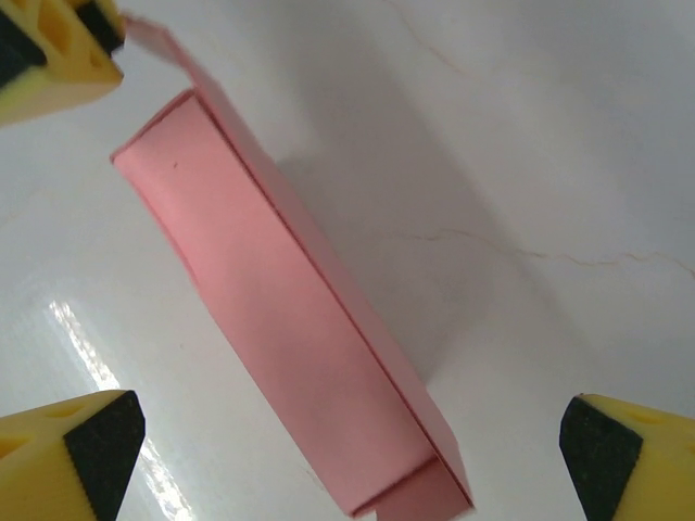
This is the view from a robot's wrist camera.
Operator: Looking at this photo, what's the depth of the box seen at (281, 315)?
A: 56.6 centimetres
B: 6.9 centimetres
C: 28.1 centimetres
D: 13.9 centimetres
Robot: D
Operator: What distance separates the box seen at (281, 315) from the surface at (229, 355)?
A: 11.6 centimetres
B: 17.5 centimetres
Robot: A
Operator: From this vantage point, how far off is the surface at (490, 449)?
A: 23.8 centimetres
B: 42.9 centimetres
C: 13.2 centimetres
Robot: A
Operator: How far is the surface at (490, 449) located from the surface at (390, 442)?
A: 13.2 centimetres
B: 7.2 centimetres
Robot: A
Operator: Find the depth of the surface at (588, 339).
A: 24.8 centimetres
B: 17.6 centimetres
Robot: A
